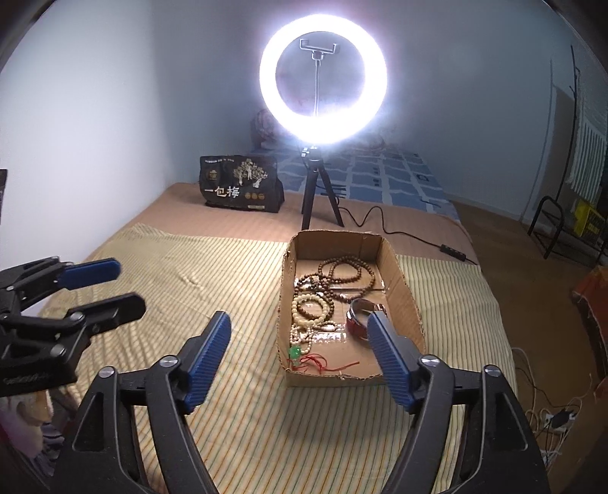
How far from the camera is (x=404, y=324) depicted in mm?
295

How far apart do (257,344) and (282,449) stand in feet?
0.50

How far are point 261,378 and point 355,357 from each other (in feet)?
0.41

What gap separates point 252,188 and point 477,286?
574 mm

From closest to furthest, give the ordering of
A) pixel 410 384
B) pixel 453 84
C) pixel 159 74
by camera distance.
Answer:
pixel 410 384
pixel 159 74
pixel 453 84

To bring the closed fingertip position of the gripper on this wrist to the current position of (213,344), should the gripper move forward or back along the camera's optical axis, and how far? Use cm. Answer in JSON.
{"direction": "back", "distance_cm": 3.9}

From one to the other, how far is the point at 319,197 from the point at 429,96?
1.29m

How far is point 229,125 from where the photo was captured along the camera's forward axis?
0.99 metres

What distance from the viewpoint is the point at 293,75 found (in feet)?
1.19

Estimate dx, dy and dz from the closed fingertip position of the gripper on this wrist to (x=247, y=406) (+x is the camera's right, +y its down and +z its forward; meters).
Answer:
(-0.063, 0.149, 0.106)

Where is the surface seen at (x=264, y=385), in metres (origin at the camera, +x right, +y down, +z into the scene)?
(-0.043, 0.166, 0.258)

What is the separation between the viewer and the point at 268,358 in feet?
0.95

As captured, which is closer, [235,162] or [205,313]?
[205,313]

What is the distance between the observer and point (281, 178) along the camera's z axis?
836 mm

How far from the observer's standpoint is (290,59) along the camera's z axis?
1.131 feet

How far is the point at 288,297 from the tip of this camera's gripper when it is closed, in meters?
0.21

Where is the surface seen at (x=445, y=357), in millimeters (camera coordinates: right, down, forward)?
(217, 156, 273)

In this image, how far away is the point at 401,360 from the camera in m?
0.07

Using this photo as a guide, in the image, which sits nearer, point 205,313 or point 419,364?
point 419,364

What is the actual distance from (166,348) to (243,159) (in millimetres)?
463

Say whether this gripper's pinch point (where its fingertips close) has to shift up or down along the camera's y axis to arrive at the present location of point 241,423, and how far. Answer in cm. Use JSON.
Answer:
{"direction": "down", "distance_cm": 16.4}

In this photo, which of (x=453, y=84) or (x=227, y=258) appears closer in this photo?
(x=227, y=258)

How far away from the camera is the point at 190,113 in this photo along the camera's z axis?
2.362 ft

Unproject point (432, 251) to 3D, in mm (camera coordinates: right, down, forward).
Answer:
(304, -2, 475)

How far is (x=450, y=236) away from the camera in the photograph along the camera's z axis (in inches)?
20.94

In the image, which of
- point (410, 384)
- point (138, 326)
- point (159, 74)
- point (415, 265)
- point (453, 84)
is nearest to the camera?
point (410, 384)

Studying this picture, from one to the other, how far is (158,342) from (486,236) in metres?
1.67
